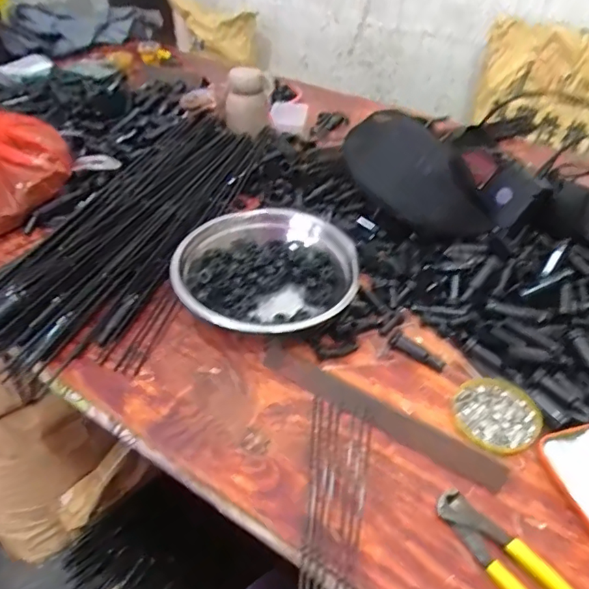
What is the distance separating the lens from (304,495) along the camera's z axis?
0.460m

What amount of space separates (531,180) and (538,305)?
7.14 inches

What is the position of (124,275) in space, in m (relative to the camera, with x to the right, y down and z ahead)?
(-0.219, -0.024, 0.657)

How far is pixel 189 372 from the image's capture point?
56.9 centimetres

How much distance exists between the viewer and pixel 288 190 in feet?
2.766

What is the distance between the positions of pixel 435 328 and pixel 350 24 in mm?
1796

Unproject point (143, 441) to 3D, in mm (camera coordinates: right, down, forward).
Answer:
(-155, 150, 521)

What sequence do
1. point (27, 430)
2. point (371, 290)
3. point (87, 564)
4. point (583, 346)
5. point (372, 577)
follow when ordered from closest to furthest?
1. point (372, 577)
2. point (583, 346)
3. point (371, 290)
4. point (27, 430)
5. point (87, 564)

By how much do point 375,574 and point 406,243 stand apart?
442 mm

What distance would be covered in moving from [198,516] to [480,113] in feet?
4.973

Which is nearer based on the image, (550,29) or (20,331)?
(20,331)

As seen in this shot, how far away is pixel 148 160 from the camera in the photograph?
32.80 inches

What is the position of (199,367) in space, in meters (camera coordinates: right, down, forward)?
(-0.108, 0.083, 0.577)

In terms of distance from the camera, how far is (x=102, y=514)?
1.133m

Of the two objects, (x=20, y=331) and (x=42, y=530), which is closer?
(x=20, y=331)

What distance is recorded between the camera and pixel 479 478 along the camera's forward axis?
481 millimetres

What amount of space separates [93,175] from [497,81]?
137.6 cm

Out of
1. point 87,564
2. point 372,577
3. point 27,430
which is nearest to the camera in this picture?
point 372,577

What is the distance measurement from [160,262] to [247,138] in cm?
30.3

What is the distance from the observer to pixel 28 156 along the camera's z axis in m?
0.752

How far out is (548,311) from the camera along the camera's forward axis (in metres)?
0.621

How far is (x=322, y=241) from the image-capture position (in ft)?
2.173

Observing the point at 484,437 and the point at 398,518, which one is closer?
the point at 398,518
